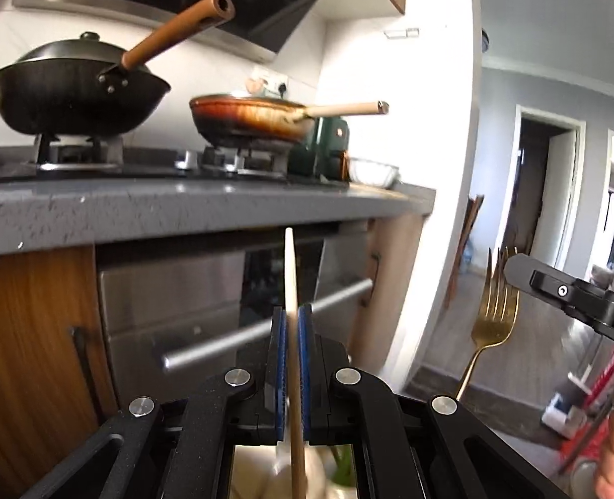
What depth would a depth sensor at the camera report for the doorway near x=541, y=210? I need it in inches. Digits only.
130.1
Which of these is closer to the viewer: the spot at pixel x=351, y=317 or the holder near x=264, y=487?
holder near x=264, y=487
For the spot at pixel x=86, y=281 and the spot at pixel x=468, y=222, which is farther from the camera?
spot at pixel x=468, y=222
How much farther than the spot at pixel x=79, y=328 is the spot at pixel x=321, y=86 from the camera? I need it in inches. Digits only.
39.5
